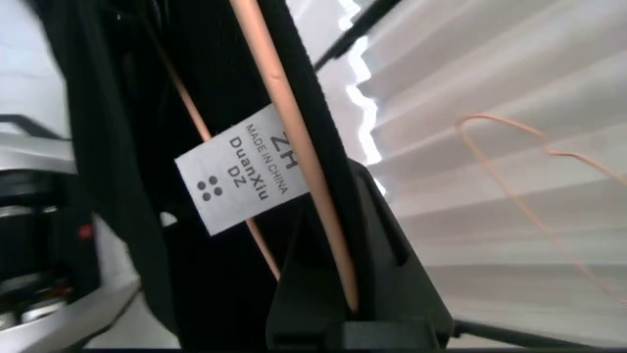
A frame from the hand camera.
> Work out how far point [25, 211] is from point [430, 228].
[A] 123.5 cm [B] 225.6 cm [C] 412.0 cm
A
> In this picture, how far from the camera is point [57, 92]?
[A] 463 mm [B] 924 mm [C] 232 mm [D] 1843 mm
B
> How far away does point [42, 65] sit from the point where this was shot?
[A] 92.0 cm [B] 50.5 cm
A
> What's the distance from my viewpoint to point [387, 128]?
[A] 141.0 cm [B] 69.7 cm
A
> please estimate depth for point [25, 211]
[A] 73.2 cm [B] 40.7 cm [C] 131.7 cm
A
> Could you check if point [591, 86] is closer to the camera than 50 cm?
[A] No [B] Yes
A
